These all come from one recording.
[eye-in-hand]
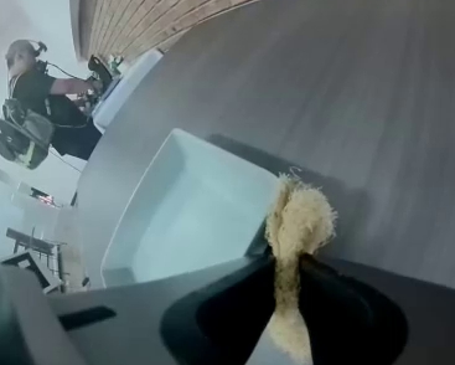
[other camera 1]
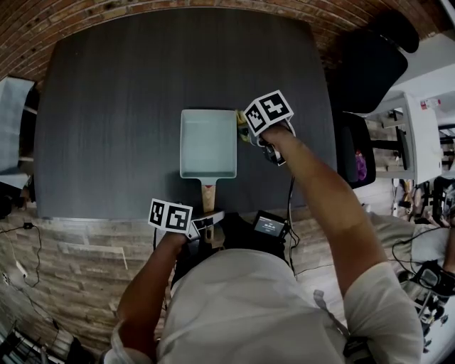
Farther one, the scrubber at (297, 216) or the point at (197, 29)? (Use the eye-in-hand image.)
the point at (197, 29)
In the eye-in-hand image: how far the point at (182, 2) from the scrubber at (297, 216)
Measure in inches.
about 36.2 inches
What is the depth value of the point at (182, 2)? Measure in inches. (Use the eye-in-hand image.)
about 23.1 inches
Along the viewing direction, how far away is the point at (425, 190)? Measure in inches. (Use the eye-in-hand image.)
about 3.0 inches
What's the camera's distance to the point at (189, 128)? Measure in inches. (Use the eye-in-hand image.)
about 10.8 inches
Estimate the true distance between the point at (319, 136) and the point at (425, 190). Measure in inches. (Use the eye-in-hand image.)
about 3.7 inches
